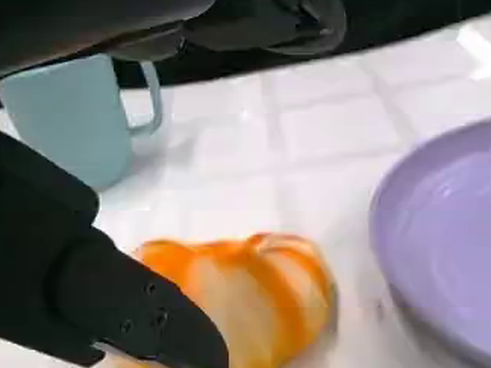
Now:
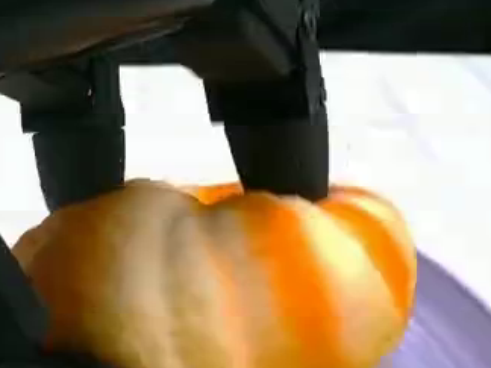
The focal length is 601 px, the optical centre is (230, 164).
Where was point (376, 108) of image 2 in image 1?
out of view
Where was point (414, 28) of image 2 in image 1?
out of view
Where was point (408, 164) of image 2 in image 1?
out of view
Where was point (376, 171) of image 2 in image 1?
out of view
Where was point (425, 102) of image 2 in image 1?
out of view
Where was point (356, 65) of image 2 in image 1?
out of view
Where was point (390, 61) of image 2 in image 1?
out of view
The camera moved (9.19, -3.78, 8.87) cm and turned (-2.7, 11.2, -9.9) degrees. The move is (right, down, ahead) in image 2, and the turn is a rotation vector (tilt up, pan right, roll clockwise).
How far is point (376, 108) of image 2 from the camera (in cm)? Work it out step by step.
Match in image 1: out of view, so can't triangulate
Depth by eye ≈ 42.4 cm
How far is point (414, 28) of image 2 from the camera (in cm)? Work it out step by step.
Match in image 1: out of view, so can't triangulate
Depth by eye ≈ 66.5 cm
